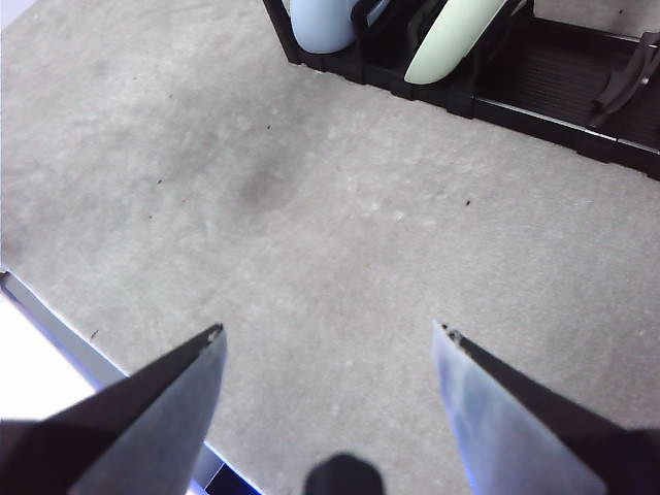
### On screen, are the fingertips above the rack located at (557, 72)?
No.

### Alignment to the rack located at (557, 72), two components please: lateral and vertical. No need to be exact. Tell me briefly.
7 in right and 3 in up, then it's aligned.

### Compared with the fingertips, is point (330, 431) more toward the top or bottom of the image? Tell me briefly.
Point (330, 431) is closer to the bottom edge than the fingertips.

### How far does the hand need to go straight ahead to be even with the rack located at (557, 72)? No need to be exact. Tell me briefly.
It's 12 in.

